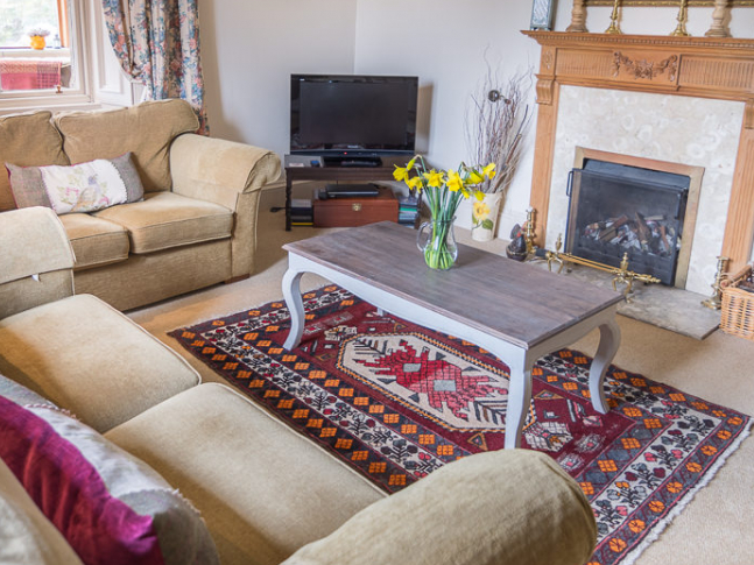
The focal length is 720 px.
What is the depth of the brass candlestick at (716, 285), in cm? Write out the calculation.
Opposite edges: (726, 257), (709, 308)
Real span ≈ 26.7 cm
Span in the image = √((726 - 709)² + (308 - 257)²) = 54 px
Depth = focal length · real span / span in the image = 720 · 26.7 / 54 = 356.0 cm
